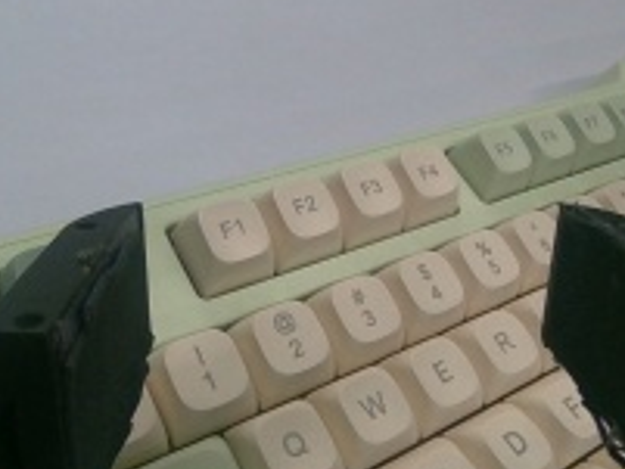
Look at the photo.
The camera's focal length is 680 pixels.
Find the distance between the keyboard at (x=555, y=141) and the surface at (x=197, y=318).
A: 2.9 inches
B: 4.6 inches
B
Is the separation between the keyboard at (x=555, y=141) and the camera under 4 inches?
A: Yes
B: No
B
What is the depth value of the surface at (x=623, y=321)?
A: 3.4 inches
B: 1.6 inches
A
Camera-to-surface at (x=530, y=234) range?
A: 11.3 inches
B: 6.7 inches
B
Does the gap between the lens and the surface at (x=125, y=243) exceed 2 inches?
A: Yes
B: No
A
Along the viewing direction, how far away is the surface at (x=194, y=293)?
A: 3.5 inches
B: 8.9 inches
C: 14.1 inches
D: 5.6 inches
D
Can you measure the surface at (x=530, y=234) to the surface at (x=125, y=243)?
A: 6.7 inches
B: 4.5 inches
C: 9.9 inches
B
